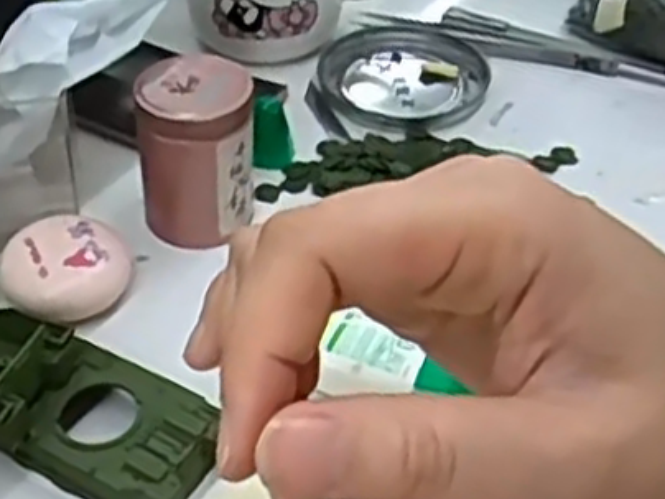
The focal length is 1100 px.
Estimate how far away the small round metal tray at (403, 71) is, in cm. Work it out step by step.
Edge pixels: (315, 80), (491, 80)
True size ≈ 8.5 cm
Size in pixels = 491 − 315 = 176 px
Depth = focal length × true size / size in pixels = 1100 × 8.5 / 176 = 53.1 cm
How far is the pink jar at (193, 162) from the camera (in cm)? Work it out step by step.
Edge pixels: (194, 54), (193, 249)
True size ≈ 7.7 cm
Size in pixels = √((194 − 193)² + (249 − 54)²) = 195 px
Depth = focal length × true size / size in pixels = 1100 × 7.7 / 195 = 43.4 cm
